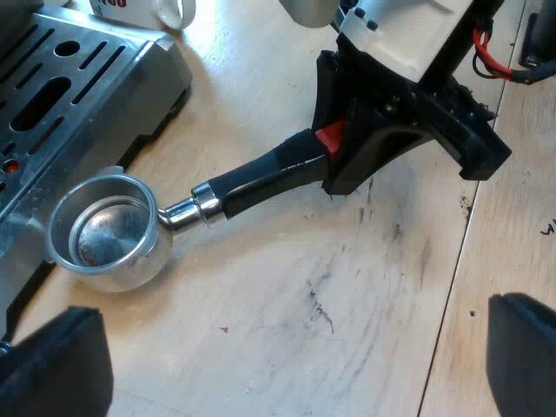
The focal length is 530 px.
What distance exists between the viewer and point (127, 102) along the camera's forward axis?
0.374 metres

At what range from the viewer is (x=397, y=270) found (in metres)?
0.349

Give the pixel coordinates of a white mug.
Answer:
[169, 10]

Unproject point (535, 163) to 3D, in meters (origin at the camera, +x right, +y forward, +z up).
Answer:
(0.188, 0.399, 0.044)

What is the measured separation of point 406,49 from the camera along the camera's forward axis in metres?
0.253

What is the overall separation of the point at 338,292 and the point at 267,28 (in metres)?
0.286

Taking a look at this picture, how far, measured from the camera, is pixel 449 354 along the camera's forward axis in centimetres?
31.5

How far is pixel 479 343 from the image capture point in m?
0.318

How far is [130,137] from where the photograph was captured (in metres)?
0.382

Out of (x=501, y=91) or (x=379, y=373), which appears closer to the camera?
(x=379, y=373)

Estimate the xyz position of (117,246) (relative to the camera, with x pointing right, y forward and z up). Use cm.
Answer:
(-9.6, 30.3, -1.4)

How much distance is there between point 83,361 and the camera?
0.104 meters

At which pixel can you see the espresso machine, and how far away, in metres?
(78, 78), 0.378 metres

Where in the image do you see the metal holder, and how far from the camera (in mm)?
(109, 230), 308 mm

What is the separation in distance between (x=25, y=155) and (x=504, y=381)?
1.041ft

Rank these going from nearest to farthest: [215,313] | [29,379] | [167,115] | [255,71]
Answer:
[29,379] → [215,313] → [167,115] → [255,71]

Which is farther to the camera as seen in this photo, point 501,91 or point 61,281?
point 501,91

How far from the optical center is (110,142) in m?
0.364

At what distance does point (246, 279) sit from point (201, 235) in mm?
48

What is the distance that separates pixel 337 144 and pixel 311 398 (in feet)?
0.486
